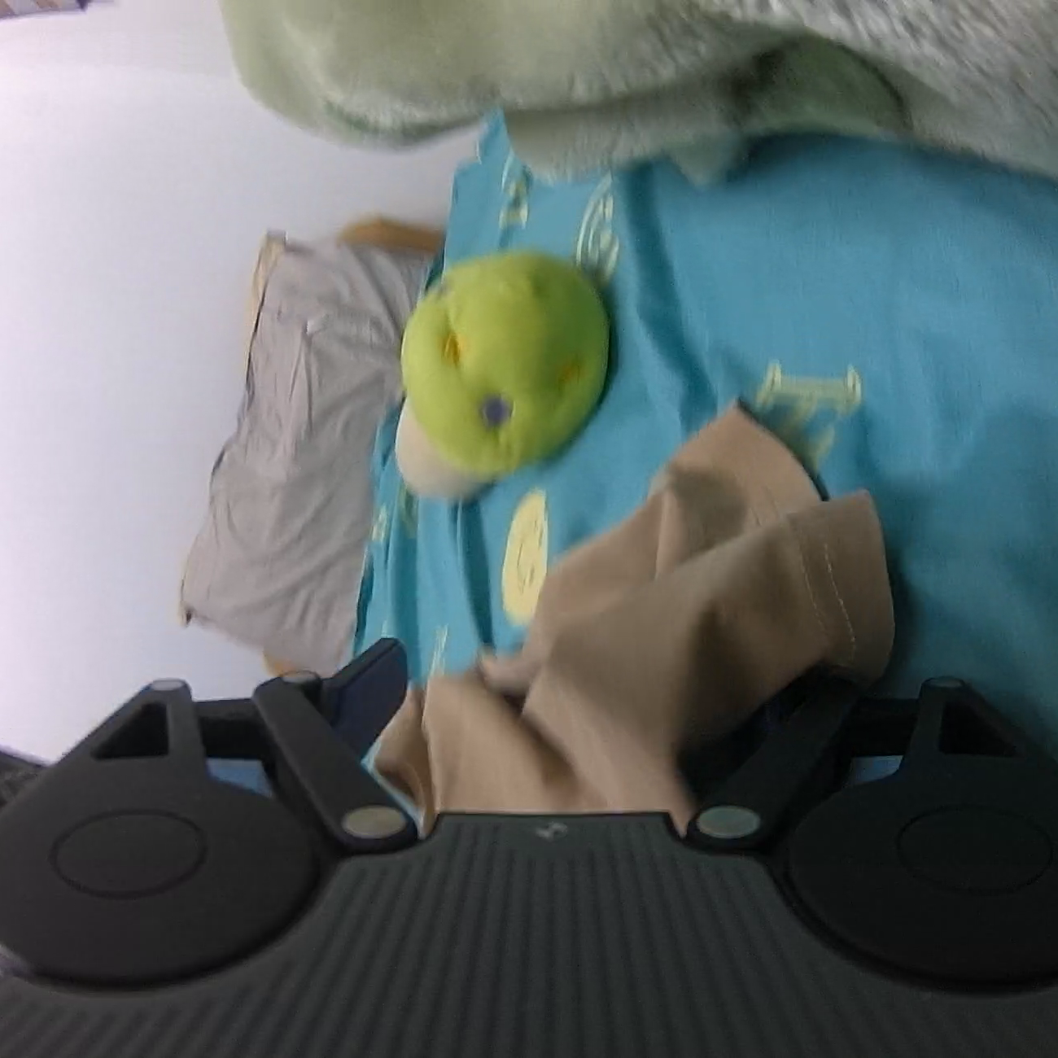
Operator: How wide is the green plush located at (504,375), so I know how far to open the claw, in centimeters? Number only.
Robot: 11.1
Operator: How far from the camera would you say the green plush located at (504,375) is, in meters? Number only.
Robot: 0.275
